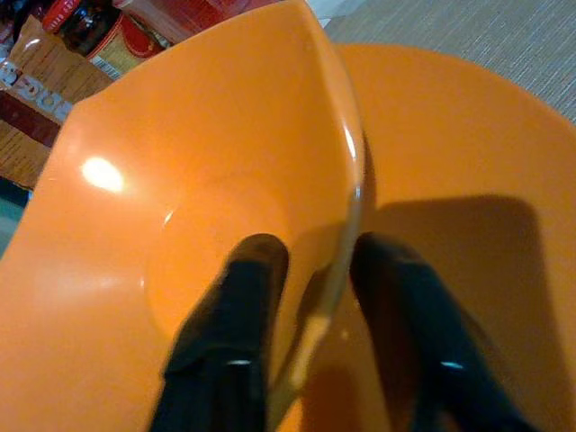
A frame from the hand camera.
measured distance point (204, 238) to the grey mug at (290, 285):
Can't see any grey mug
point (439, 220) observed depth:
11.7 cm
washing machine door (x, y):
Not visible
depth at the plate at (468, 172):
11.8 cm
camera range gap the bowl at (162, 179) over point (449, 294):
13.4 cm
